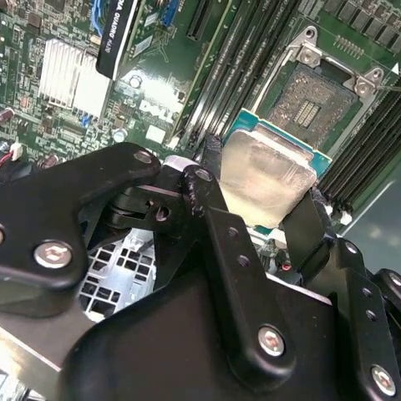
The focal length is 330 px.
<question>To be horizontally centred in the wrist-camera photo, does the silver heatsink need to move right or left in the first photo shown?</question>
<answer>right</answer>
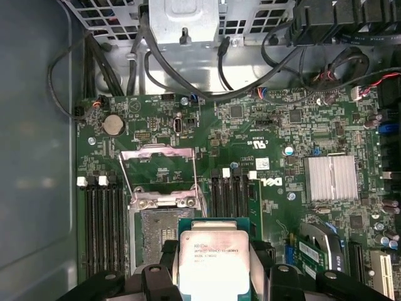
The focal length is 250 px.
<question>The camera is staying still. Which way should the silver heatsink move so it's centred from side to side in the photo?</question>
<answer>left</answer>
